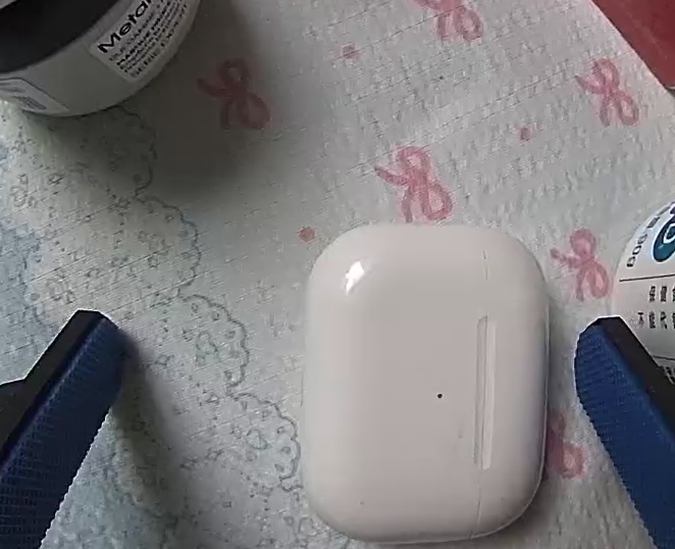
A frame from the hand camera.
If I'm looking through this camera, how far away is point 170,487 in cm? -> 11.3 centimetres.
Compute the depth of point 498,64 in camera coordinates. In cm, please. -> 11.7 centimetres.
What's the range from the camera to point 647,302 in cm? -> 10.4 centimetres.
